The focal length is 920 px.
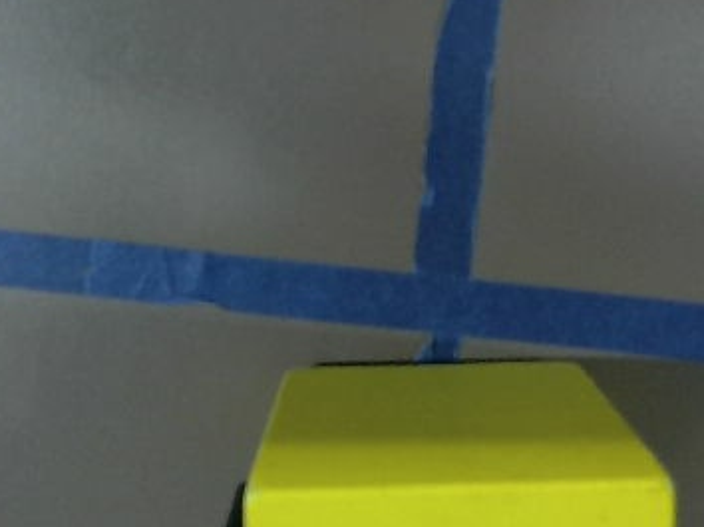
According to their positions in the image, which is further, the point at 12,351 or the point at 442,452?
the point at 12,351

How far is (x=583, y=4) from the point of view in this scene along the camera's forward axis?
0.495ft

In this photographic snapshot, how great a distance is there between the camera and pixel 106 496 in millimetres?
169

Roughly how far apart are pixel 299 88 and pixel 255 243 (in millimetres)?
28

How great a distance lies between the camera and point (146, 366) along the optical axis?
6.48 inches

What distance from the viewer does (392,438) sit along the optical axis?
0.395 ft

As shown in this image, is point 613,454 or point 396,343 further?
point 396,343

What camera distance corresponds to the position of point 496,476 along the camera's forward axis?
4.22 inches

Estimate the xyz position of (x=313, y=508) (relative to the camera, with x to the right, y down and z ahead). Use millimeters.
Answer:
(-4, 28, 107)

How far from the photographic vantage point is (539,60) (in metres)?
0.15

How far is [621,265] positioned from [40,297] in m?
0.10

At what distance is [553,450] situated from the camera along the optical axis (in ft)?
0.38

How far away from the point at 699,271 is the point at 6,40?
12.5 centimetres

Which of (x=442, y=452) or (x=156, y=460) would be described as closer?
(x=442, y=452)

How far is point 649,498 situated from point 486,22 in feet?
0.27

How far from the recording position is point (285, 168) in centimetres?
15.8

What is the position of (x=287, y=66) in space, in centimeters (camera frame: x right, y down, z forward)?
(-1.1, -3.3, 15.5)

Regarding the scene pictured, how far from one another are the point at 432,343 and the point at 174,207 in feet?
0.17

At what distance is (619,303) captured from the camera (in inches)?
6.27

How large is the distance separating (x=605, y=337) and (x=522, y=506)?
0.06 m

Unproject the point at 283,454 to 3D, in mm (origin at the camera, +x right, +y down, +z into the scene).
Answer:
(-8, 23, 116)
